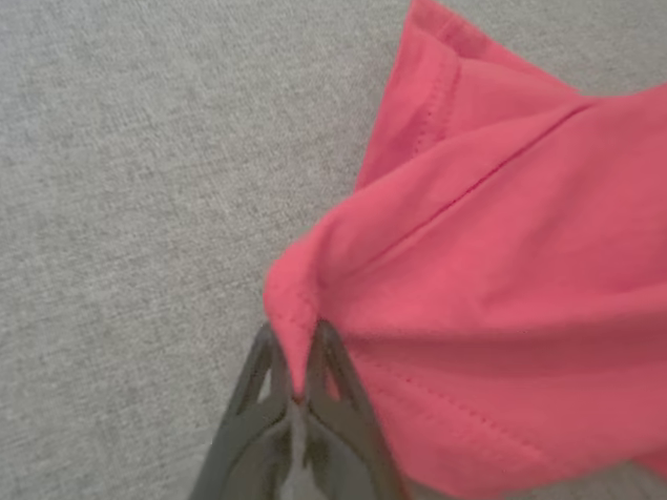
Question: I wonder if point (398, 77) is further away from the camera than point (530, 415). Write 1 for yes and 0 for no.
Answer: 1

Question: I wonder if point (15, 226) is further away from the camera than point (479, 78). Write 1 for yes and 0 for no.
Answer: 0

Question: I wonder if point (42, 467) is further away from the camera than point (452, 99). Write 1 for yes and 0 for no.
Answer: 0

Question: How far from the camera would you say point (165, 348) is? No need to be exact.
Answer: 11 centimeters or so.

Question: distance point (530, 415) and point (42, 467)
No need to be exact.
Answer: About 10 centimeters apart.

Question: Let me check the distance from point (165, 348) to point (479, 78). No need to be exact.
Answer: Around 11 centimeters, point to point.

